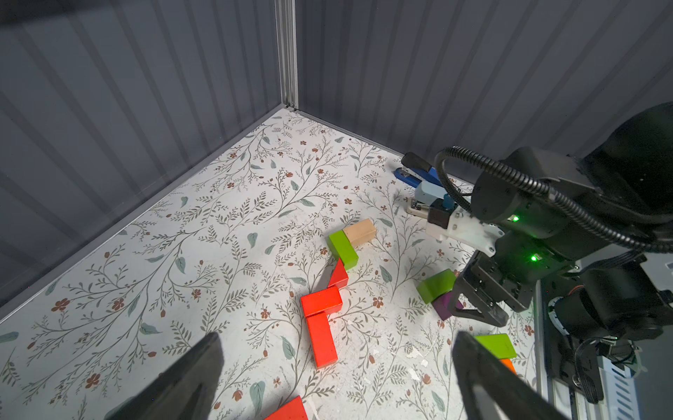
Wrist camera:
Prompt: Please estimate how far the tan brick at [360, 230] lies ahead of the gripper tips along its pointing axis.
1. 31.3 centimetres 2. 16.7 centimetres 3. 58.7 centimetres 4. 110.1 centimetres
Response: 1. 31.3 centimetres

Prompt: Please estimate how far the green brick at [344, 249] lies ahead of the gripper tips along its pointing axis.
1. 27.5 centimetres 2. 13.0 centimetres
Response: 1. 27.5 centimetres

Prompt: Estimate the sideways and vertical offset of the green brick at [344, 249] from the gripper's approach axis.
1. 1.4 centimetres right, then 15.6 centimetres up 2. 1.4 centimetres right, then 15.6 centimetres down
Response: 2. 1.4 centimetres right, then 15.6 centimetres down

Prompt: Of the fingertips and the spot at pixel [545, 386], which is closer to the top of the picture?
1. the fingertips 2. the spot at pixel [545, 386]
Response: 1. the fingertips

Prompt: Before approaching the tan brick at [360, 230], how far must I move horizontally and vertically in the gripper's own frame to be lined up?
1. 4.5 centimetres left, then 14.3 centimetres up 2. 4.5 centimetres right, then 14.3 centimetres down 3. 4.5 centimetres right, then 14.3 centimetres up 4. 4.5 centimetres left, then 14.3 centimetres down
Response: 2. 4.5 centimetres right, then 14.3 centimetres down

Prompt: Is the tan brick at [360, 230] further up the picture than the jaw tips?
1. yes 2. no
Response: 1. yes

